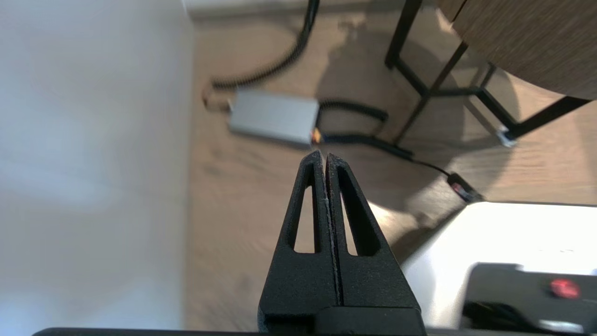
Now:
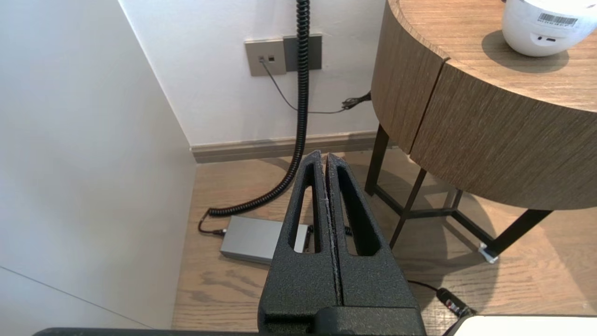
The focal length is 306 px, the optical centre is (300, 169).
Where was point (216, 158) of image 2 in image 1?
[216, 21]
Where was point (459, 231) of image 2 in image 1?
[480, 112]
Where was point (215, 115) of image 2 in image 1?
out of view
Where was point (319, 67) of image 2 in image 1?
out of view
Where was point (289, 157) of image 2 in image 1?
[299, 22]
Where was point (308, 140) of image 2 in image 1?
[322, 2]
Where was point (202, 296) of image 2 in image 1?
[213, 170]
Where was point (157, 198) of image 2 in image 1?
[154, 70]
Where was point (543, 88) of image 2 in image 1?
out of view
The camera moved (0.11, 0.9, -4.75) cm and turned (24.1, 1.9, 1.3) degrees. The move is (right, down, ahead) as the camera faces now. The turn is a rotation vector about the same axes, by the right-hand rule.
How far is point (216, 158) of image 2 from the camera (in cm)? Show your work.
In image 1: (216, 21)
Lens distortion: small
Corrected for the turn = (216, 21) rotated by (-24.1, -1.9, -1.3) degrees = (212, 161)
Shift in x = 212 - 216 = -4 px, too small to triangulate
Depth ≈ 101.9 cm
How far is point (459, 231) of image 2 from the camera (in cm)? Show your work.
In image 1: (480, 112)
Lens distortion: small
Corrected for the turn = (480, 112) rotated by (-24.1, -1.9, -1.3) degrees = (468, 239)
Shift in x = 468 - 459 = 9 px, too small to triangulate
Depth ≈ 84.2 cm
